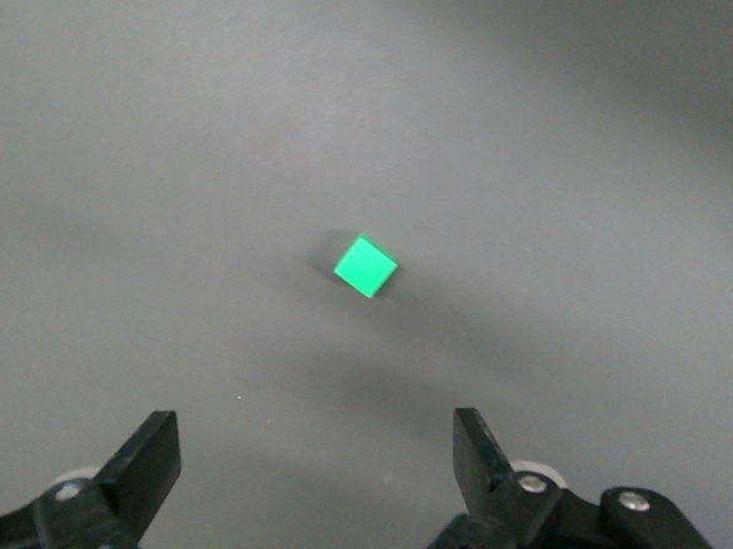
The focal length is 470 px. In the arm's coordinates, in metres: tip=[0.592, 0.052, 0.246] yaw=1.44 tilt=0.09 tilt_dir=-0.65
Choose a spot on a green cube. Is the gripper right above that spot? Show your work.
Green cube: at (365, 265)
Where the gripper would land: (348, 286)
Error right in the picture ≈ 0.016 m
Error up in the picture ≈ 0.022 m
Picture right, in the arm's axes = (cos(yaw), sin(yaw)) = (cos(1.44), sin(1.44)) = (0.130, 0.991)
Picture up, in the arm's axes = (-sin(yaw), cos(yaw)) = (-0.991, 0.130)
Move = error right × picture right + error up × picture up = 0.016 × (0.130, 0.991) + 0.022 × (-0.991, 0.130) = (-0.020, 0.019) m
Goal = tip + move = (0.592, 0.052) + (-0.020, 0.019) = (0.572, 0.071) m
Length of the move = √((-0.020)² + 0.019²) = 0.028 m
Lined up (within 0.02 m)? 0.028 ≥ 0.02, so no
